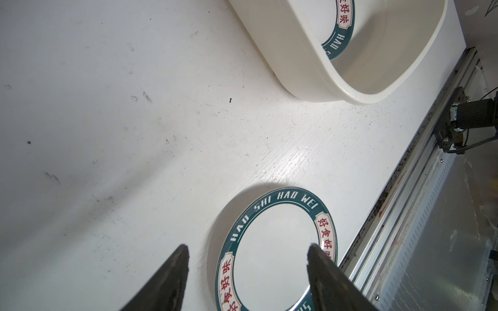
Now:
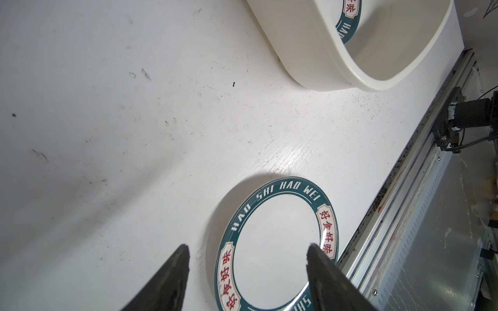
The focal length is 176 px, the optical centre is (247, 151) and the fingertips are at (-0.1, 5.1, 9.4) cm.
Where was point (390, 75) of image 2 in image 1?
[381, 88]
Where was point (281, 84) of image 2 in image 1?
[277, 97]
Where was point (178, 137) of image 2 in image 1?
[178, 153]
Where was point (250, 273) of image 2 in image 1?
[251, 280]
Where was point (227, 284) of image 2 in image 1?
[228, 292]
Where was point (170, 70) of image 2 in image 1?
[169, 91]
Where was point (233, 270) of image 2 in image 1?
[233, 279]
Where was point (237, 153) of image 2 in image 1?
[235, 166]
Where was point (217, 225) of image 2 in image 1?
[217, 236]
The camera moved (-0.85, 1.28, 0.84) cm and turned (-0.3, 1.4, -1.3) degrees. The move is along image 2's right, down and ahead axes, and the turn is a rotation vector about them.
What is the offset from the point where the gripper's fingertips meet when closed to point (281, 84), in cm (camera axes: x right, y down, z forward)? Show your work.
Match in image 1: (277, 97)
Lens distortion: small, but non-square pixels can throw off triangulation
Estimated depth ~ 22.7 cm
Right of the camera ~ 4.3 cm
Down from the camera ~ -8.1 cm
From the fingertips = (right, down, depth) - fingertips = (4.3, -8.1, 22.7) - (-0.1, 5.1, 9.4) = (4.4, -13.2, 13.3) cm
Would closing now pinch that exact spot? no
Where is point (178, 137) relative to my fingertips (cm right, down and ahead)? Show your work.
Match in image 1: (178, 153)
Lens distortion: small
With the camera's turn undone = (178, 153) rotated by (0.3, -1.4, 1.3) degrees = (173, 150)
Disparity in y = 150 - 137 = 13 px
Pixels from centre = 150 - 151 = -1 px
Depth = (focal length * move down - pixels from centre * move ahead) / disparity = (176 * 1.28 - (-1) * 0.84) / 13 = (225.28 - (-0.84)) / 13 = 226.12 / 13 = 17.4 cm
Right of the camera = (x - centre x) * depth / focal length = (178 - 247) * 17.4 / 176 = -6.8 cm
Down from the camera = (y - centre y) * depth / focal length = (137 - 151) * 17.4 / 176 = -1.4 cm
From the fingertips = (right, down, depth) - fingertips = (-6.8, -1.4, 17.4) - (-0.1, 5.1, 9.4) = (-6.7, -6.5, 8.0) cm
Would closing now pinch that exact spot? no
